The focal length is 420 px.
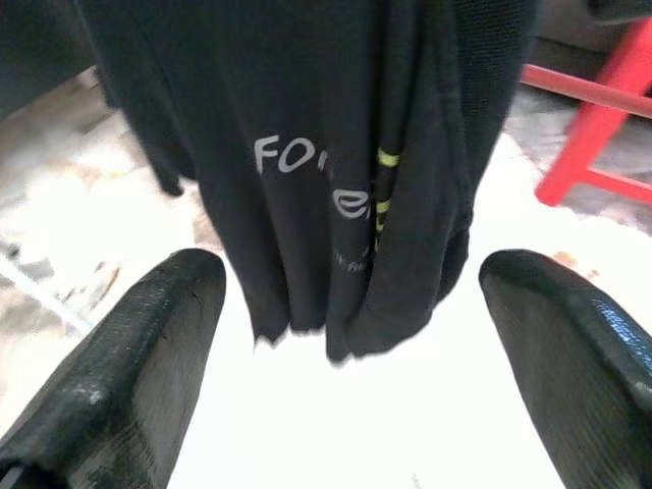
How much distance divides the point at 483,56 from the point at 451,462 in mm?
787

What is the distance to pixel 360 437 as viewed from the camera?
774 millimetres

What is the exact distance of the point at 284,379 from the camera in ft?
2.785

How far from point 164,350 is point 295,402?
814 millimetres

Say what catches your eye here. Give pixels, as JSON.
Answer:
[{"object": "shirt", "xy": [336, 173]}]

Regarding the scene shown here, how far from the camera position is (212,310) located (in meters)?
0.090

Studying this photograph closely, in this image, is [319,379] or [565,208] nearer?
[319,379]

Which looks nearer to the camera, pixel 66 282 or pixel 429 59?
pixel 429 59

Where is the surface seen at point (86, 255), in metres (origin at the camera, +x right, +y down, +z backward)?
(-0.659, 0.028, -1.086)

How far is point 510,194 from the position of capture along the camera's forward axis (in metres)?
1.087

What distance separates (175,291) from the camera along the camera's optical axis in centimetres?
7.5

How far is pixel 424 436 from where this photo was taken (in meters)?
0.765

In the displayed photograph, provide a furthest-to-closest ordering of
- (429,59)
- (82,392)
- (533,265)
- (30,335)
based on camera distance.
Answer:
(30,335) > (429,59) > (533,265) > (82,392)

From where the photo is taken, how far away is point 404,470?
2.419 feet

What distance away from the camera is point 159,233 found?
3.616 ft

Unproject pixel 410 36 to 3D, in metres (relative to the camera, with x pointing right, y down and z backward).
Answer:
(0.021, -0.056, -0.109)

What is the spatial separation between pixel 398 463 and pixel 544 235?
2.105ft

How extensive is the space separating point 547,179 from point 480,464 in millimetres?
695
